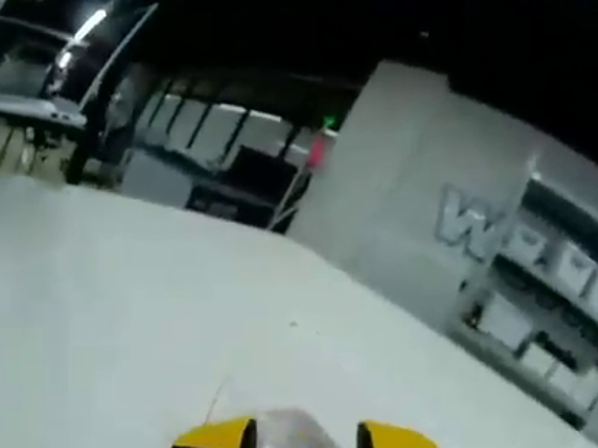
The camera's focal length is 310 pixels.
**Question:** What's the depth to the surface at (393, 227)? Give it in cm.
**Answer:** Somewhere near 260 cm.

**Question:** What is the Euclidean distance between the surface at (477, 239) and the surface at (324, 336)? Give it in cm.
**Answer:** Close to 235 cm.

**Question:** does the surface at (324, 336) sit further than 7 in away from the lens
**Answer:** yes

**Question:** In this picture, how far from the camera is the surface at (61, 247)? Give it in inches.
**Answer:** The surface at (61, 247) sits about 11 in away.

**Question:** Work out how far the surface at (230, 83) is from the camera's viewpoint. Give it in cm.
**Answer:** Approximately 491 cm.

